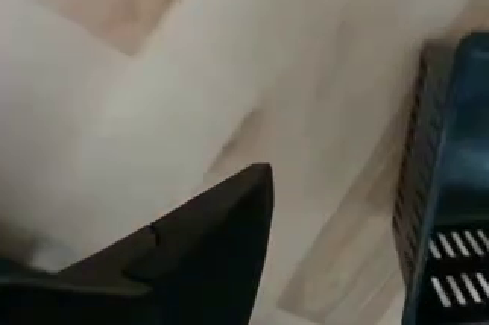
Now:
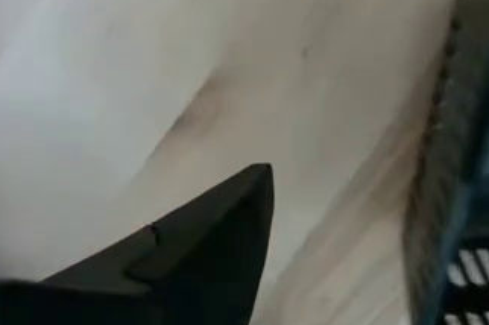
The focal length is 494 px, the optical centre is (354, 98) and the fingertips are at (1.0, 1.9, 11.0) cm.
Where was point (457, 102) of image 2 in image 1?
[429, 121]
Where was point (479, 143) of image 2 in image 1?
[444, 152]
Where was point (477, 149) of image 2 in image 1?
[443, 156]
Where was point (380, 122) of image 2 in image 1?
[372, 137]
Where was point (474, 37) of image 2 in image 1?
[436, 74]
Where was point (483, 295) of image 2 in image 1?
[457, 263]
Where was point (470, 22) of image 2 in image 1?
[432, 63]
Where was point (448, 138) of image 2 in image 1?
[425, 148]
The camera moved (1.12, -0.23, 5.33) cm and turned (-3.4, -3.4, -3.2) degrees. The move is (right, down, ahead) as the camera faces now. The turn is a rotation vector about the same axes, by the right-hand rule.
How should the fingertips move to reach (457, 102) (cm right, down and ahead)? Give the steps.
Same point in image 1: (429, 121)
Lens distortion: small
With the camera's turn undone = (429, 121) rotated by (3.4, 3.4, 3.2) degrees = (459, 97)
Shift in y = 97 - 102 = -5 px, too small to triangulate
Depth by eye ≈ 13.8 cm
Right of the camera = (x - centre x) × depth / focal length = (457 - 354) × 13.8 / 494 = 2.9 cm
Down from the camera = (y - centre y) × depth / focal length = (102 - 98) × 13.8 / 494 = 0.1 cm
From the fingertips = (right, down, depth) - fingertips = (2.9, 0.1, 13.8) - (1.0, 1.9, 11.0) = (1.9, -1.8, 2.8) cm
If I closed now, would that point be between the fingertips? no
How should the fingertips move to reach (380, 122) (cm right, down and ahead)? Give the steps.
Same point in image 1: (372, 137)
Lens distortion: small
With the camera's turn undone = (372, 137) rotated by (3.4, 3.4, 3.2) degrees = (400, 109)
Shift in x = 400 - 380 = 20 px
Pixels from centre = 400 - 354 = 46 px
Depth = (focal length × move right - pixels from centre × move ahead) / shift = (494 × 1.12 - 46 × 5.33) / 20 = (553.28 - 245.18) / 20 = 308.1 / 20 = 15.4 cm
Right of the camera = (x - centre x) × depth / focal length = (380 - 354) × 15.4 / 494 = 0.8 cm
Down from the camera = (y - centre y) × depth / focal length = (122 - 98) × 15.4 / 494 = 0.7 cm
From the fingertips = (right, down, depth) - fingertips = (0.8, 0.7, 15.4) - (1.0, 1.9, 11.0) = (-0.2, -1.2, 4.4) cm
If I closed now, would that point be between the fingertips? no
